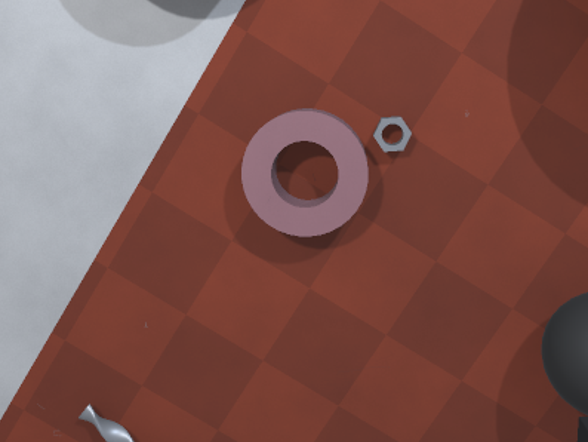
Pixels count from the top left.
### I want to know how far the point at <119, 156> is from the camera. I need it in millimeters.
Close to 340 millimeters.

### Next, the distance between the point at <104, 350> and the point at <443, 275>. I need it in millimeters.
Estimated: 182 millimeters.

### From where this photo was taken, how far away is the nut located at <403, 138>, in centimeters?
The depth is 31.5 centimeters.

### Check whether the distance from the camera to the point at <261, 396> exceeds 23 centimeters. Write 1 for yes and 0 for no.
1

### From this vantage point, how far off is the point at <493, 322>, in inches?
13.4 inches or so.

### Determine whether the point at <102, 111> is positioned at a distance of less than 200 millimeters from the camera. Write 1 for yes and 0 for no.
0

